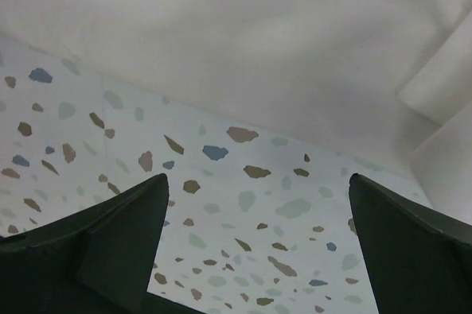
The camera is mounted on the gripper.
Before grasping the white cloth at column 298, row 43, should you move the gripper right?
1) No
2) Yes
2
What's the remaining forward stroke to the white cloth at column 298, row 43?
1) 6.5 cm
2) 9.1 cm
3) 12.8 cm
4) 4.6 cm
1
